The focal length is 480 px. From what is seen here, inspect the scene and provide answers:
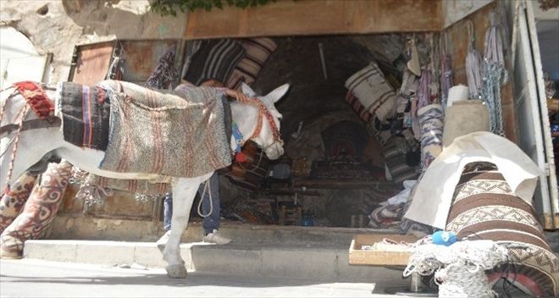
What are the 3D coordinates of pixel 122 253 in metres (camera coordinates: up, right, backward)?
(-1.08, -1.63, -4.98)

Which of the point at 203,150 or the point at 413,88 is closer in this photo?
the point at 203,150

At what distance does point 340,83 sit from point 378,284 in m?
6.40

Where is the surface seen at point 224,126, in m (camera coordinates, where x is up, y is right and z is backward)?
(0.20, -0.49, -4.27)

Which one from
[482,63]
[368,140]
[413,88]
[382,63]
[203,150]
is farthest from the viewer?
[368,140]

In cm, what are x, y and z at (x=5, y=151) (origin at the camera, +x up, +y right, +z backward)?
(-2, -201, -354)

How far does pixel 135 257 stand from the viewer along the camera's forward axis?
4922 millimetres

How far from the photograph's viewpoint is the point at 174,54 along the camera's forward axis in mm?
6531

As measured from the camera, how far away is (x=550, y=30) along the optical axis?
5824 millimetres

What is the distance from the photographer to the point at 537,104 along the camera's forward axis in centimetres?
436

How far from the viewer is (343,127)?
409 inches

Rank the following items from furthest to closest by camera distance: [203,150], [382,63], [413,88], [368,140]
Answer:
[368,140], [382,63], [413,88], [203,150]

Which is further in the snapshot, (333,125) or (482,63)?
(333,125)

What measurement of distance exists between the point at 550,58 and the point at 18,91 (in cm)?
684

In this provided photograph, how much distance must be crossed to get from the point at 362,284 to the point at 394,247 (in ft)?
2.10

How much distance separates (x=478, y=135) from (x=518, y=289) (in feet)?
4.30

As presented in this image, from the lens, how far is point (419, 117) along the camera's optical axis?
18.5ft

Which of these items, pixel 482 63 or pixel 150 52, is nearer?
pixel 482 63

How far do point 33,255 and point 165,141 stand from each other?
8.13 ft

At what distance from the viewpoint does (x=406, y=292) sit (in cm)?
332

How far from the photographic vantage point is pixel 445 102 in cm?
549

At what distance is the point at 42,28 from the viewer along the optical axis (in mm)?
7215

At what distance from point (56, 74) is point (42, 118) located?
3.76 m
